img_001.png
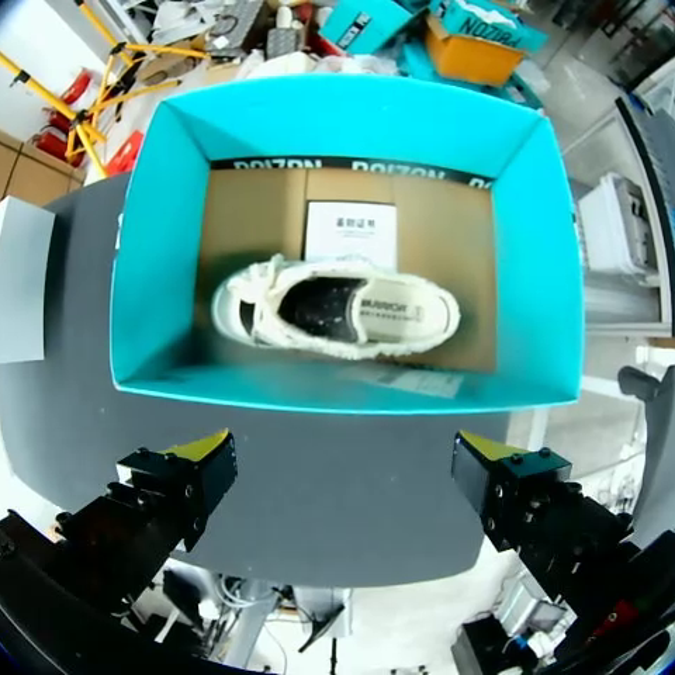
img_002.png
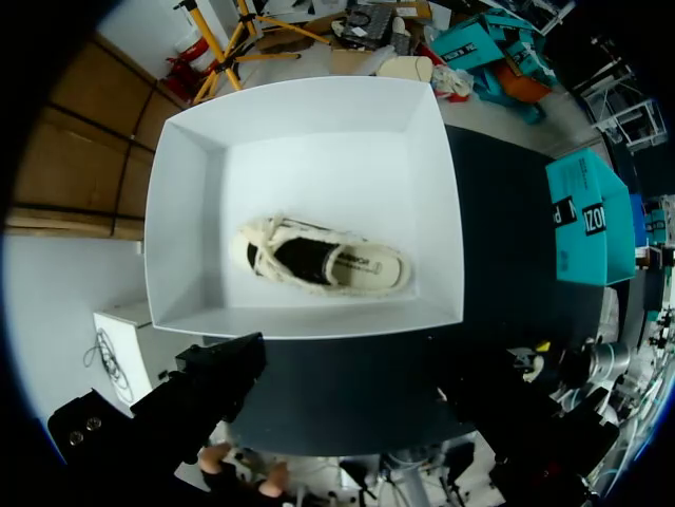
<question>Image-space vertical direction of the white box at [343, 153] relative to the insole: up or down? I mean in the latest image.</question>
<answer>Up.</answer>
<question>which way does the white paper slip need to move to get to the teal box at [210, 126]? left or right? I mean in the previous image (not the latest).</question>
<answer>Left.</answer>
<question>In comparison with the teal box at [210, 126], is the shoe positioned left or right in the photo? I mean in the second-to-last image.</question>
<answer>Right.</answer>
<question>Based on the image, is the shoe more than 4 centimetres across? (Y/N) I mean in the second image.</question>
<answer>Y.</answer>
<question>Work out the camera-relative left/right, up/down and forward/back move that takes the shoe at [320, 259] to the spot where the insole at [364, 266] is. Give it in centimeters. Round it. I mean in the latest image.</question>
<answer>6 centimetres right; 1 centimetre down; 4 centimetres forward.</answer>
